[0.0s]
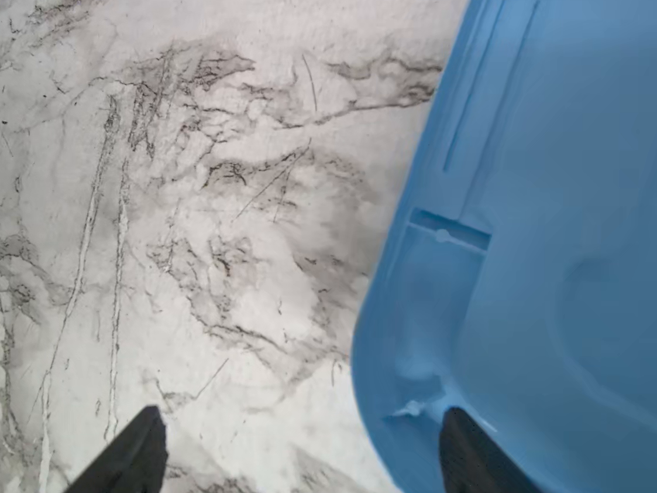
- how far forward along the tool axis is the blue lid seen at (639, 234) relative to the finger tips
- Counting only the direction the gripper points, the blue lid seen at (639, 234) is ahead of the jaw tips by 2.6 centimeters.
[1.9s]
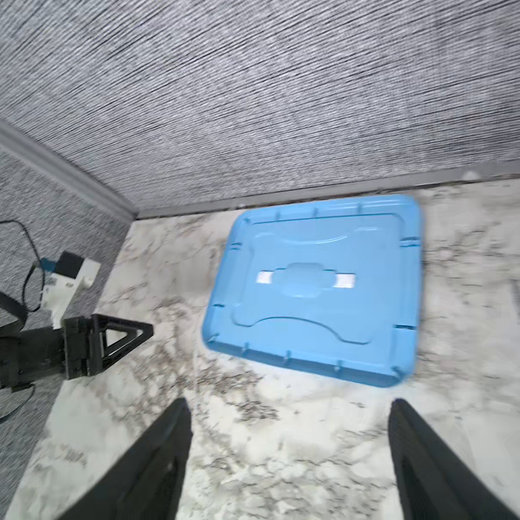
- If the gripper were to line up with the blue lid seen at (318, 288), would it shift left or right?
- The side of the gripper that the blue lid seen at (318, 288) is on is the right.
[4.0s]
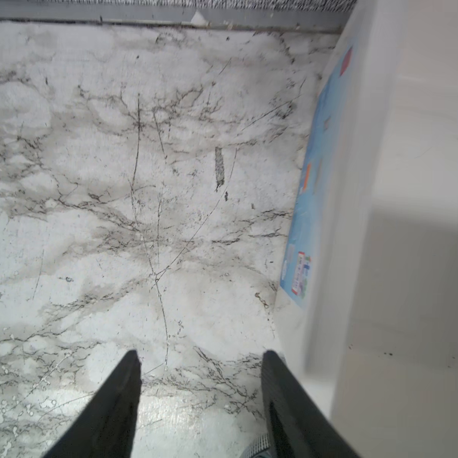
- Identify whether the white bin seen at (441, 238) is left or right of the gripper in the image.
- Relative to my fingers, the white bin seen at (441, 238) is on my right.
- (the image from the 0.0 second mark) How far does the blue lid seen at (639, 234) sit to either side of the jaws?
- To be in line with the blue lid seen at (639, 234), the fingertips should slide 8.9 centimeters right.
